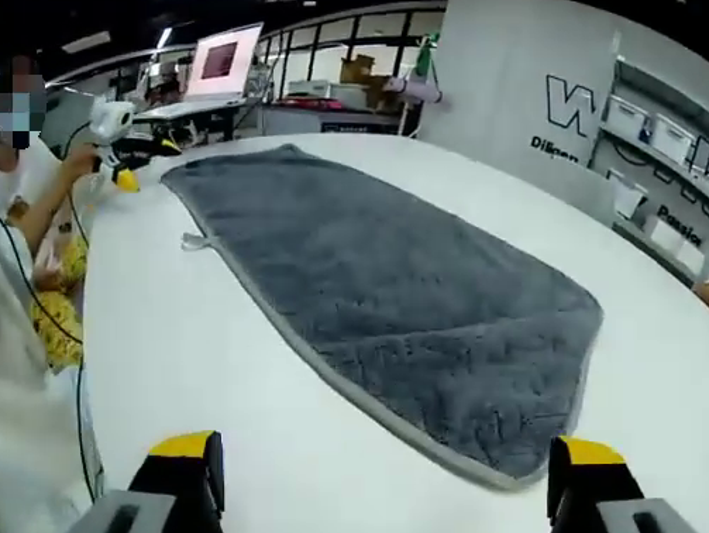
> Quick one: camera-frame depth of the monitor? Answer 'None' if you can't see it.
About 68.9 cm
